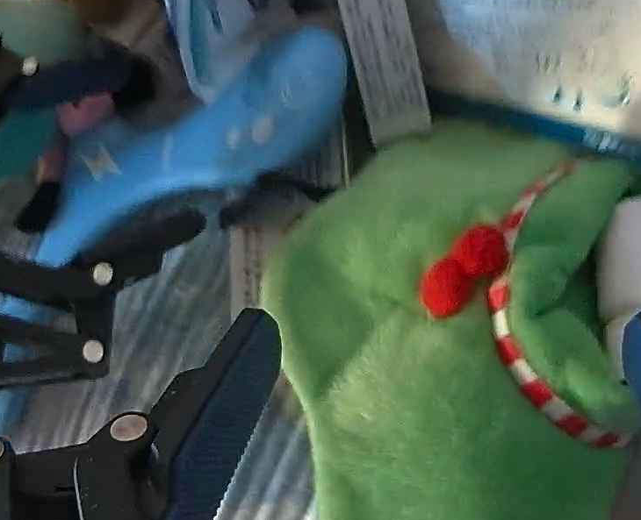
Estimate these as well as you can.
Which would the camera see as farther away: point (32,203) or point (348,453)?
The farther one is point (32,203).
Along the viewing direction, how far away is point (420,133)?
Close to 183 millimetres.
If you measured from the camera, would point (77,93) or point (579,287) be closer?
It's point (579,287).
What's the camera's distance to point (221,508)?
About 190 millimetres from the camera.
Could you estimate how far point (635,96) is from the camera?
Point (635,96) sits about 119 millimetres away.
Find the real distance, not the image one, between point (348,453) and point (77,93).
I get 183 millimetres.
